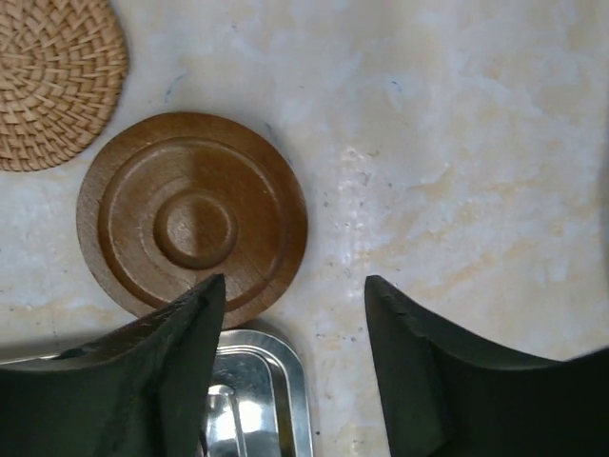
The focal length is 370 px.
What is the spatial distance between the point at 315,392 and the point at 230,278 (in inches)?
3.59

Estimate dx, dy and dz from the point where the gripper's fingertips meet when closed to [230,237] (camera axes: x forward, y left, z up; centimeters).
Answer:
(3.9, 3.3, 1.7)

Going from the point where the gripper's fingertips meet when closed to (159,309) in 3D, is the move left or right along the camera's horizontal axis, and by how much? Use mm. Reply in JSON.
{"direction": "left", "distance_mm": 37}

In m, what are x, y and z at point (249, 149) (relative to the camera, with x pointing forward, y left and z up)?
(0.174, 0.026, 0.039)

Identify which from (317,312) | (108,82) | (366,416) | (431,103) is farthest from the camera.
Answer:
(366,416)

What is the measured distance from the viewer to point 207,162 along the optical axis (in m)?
0.175

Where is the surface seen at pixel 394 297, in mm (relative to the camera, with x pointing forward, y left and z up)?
(115, -28, -20)

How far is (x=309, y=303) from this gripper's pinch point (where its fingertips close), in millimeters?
63

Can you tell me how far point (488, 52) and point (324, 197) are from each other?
11.1 cm

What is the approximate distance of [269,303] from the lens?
0.198m

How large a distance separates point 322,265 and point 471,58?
0.131m

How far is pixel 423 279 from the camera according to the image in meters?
0.214

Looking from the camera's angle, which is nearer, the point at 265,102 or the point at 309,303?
the point at 265,102

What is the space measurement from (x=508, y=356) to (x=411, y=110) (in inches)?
5.80

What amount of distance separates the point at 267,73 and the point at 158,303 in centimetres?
12.7

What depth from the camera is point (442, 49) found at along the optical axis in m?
0.184

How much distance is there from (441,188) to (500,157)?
0.121 ft

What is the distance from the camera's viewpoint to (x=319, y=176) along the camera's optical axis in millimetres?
191

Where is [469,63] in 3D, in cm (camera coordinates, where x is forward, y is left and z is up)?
(18.7, -8.4, 8.5)

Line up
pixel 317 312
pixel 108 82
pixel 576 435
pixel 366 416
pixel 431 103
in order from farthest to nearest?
pixel 366 416 > pixel 317 312 > pixel 431 103 > pixel 108 82 > pixel 576 435

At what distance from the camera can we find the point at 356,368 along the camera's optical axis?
0.224m

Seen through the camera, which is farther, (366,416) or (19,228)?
(366,416)

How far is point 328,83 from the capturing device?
180mm

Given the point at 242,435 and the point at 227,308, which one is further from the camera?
the point at 242,435

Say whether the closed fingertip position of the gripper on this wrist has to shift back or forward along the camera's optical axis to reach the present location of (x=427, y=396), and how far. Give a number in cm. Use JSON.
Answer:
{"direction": "back", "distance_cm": 7.2}

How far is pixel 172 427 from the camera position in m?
0.085

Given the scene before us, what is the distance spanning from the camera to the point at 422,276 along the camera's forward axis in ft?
0.701
